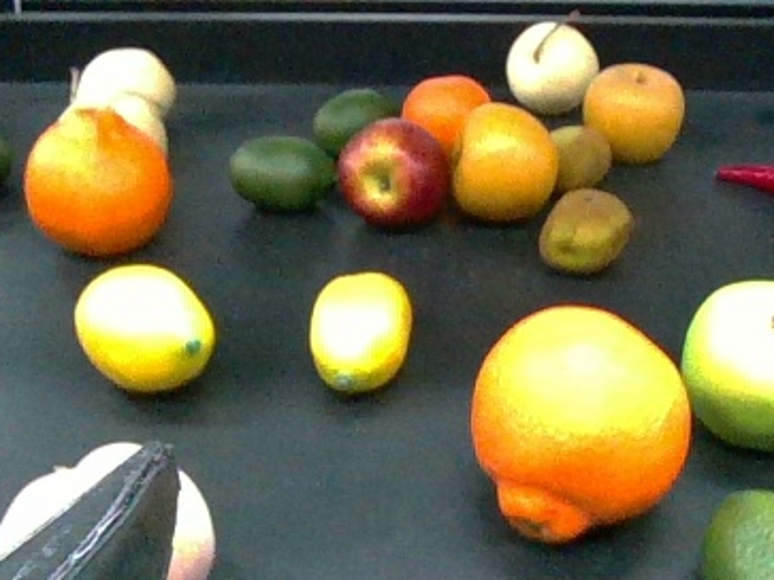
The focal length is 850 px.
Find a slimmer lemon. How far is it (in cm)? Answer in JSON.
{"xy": [361, 329], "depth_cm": 47.4}
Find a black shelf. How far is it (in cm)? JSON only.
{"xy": [404, 491], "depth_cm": 41.6}
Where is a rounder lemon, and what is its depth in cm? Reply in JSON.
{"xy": [141, 329], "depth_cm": 45.3}
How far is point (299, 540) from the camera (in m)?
0.391
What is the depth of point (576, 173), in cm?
68.9
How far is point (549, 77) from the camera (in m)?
0.813
